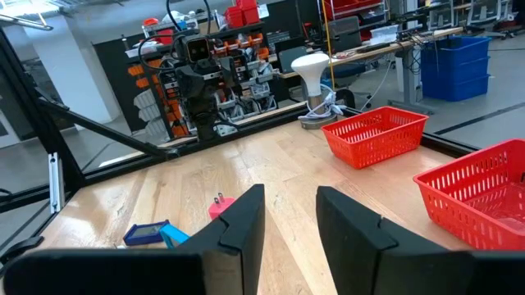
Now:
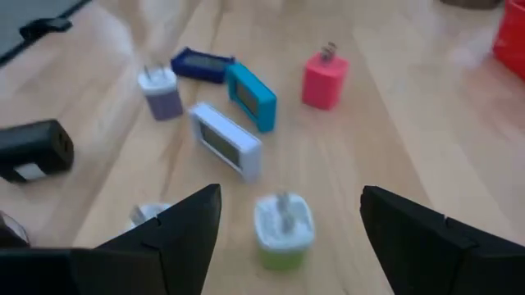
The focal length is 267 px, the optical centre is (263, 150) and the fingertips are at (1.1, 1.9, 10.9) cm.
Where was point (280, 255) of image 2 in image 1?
out of view
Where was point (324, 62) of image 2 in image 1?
[218, 204]
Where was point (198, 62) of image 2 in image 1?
[143, 232]
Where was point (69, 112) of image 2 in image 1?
out of view
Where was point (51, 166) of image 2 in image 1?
out of view
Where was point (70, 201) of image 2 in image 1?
out of view
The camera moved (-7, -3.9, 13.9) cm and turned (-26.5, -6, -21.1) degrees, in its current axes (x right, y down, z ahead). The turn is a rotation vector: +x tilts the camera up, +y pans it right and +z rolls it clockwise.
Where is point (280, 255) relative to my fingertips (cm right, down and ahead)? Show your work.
Same point in image 1: out of view, so can't triangulate
Depth by eye ~ 13.9 cm
Right of the camera = (x - centre x) * depth / focal length = (280 - 263) * 13.9 / 267 = 0.9 cm
Down from the camera = (y - centre y) * depth / focal length = (255 - 150) * 13.9 / 267 = 5.5 cm
From the fingertips = (right, down, depth) - fingertips = (0.9, 5.5, 13.9) - (1.1, 1.9, 10.9) = (-0.2, 3.6, 3.0) cm
Between the fingers? no
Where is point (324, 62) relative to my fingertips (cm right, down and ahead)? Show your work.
Same point in image 1: (218, 204)
Lens distortion: small
With the camera's turn undone = (218, 204) rotated by (26.5, 6, 21.1) degrees = (252, 66)
Parallax in x = 252 - 324 = -72 px
Pixels from centre = 252 - 263 = -11 px
Depth = (focal length * move right - pixels from centre * move ahead) / parallax = (267 * (-7) - (-11) * 13.9) / (-72) = (-1869 - (-152.9)) / (-72) = -1716.1 / (-72) = 23.8 cm
Right of the camera = (x - centre x) * depth / focal length = (324 - 263) * 23.8 / 267 = 5.4 cm
Down from the camera = (y - centre y) * depth / focal length = (62 - 150) * 23.8 / 267 = -7.8 cm
From the fingertips = (right, down, depth) - fingertips = (5.4, -7.8, 23.8) - (1.1, 1.9, 10.9) = (4.3, -9.7, 12.9) cm
Between the fingers? no
